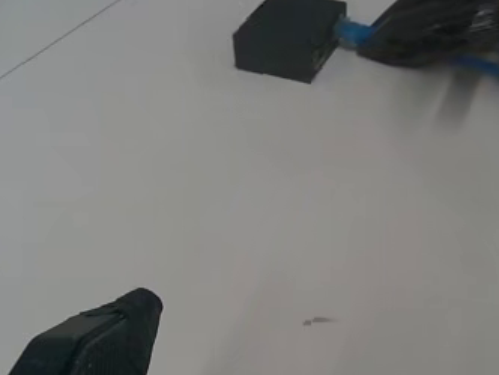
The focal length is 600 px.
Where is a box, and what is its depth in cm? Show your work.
Position in the image: (289, 35)
Opposite edges: (239, 25), (338, 45)
Apparent span = sqrt((338 - 239)^2 + (45 - 25)^2) = 101 px
True span: about 5.3 cm
Distance = focal length * true span / apparent span = 600 * 5.3 / 101 = 31.5 cm
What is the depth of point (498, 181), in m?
0.249
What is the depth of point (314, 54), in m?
0.300
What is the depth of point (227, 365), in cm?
19.2
